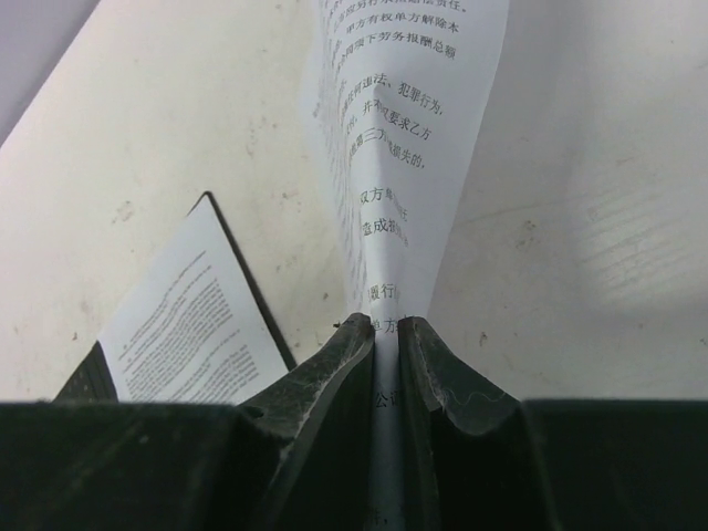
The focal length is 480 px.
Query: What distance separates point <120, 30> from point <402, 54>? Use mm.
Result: 390
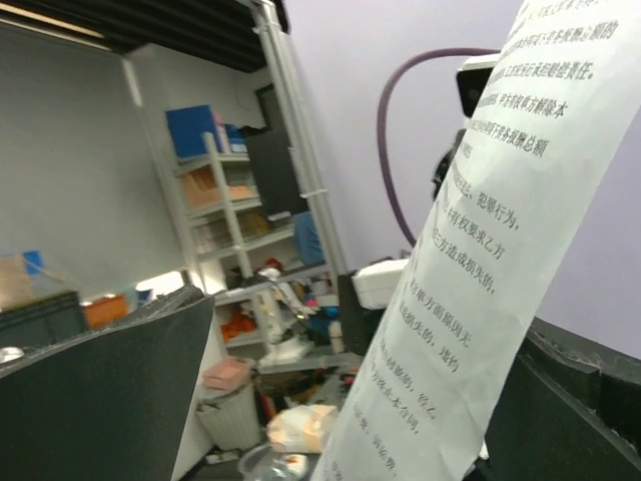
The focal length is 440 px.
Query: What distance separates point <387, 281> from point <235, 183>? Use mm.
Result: 2581
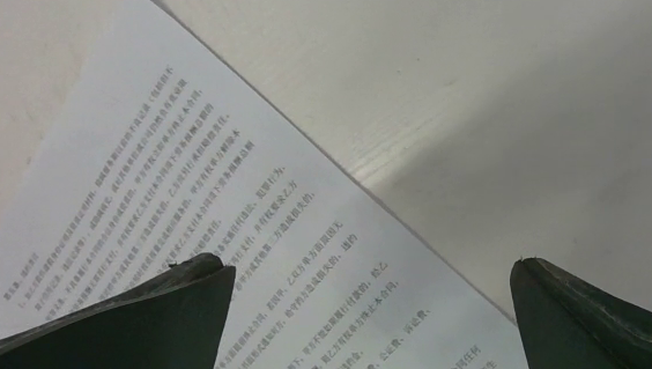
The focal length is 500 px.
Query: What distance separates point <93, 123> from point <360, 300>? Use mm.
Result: 157
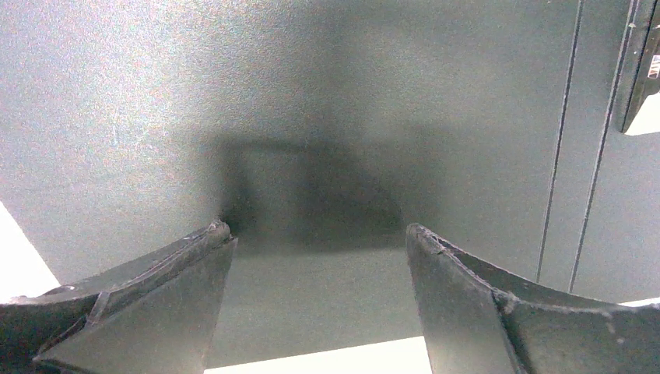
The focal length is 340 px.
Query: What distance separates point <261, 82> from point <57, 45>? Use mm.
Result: 70
